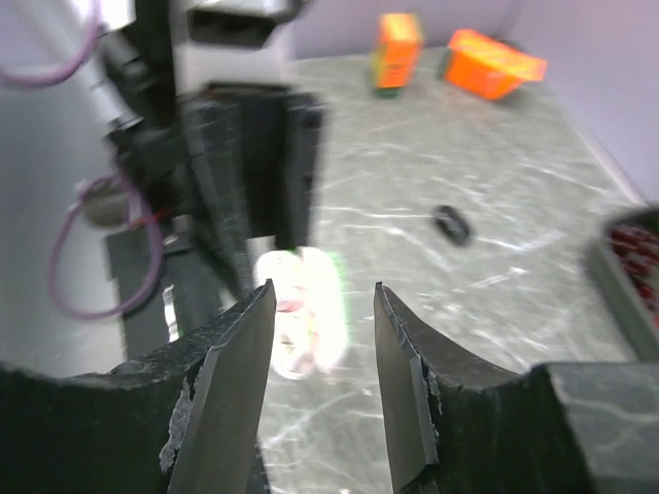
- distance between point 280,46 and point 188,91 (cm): 5
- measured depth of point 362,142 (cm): 68
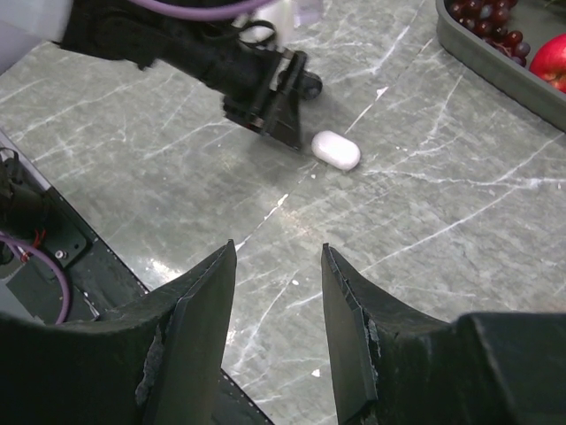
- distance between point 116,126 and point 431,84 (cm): 47
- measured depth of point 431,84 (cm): 50
